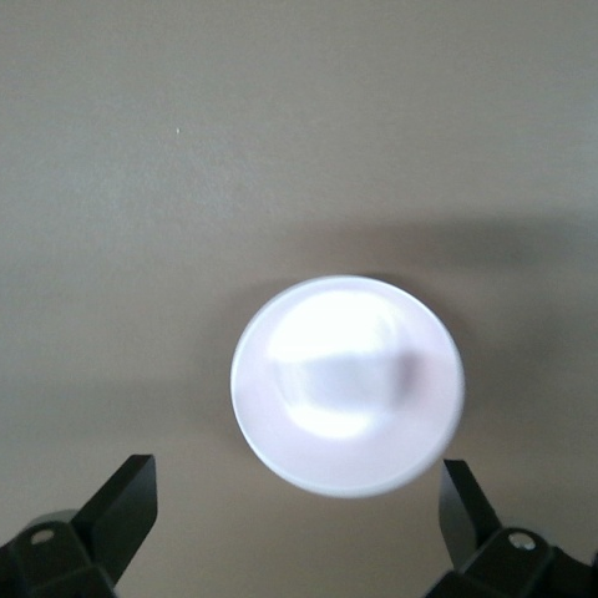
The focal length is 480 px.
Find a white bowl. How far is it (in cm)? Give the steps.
Pixel: (348, 373)
Endpoints: (346, 277), (346, 496)
Size in pixels = 496 - 277 = 219 px
True size ≈ 12.0 cm
Distance = focal length * true size / size in pixels = 480 * 12.0 / 219 = 26.3 cm
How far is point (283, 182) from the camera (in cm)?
28.1
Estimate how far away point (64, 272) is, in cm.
28.9
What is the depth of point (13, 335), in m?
0.295
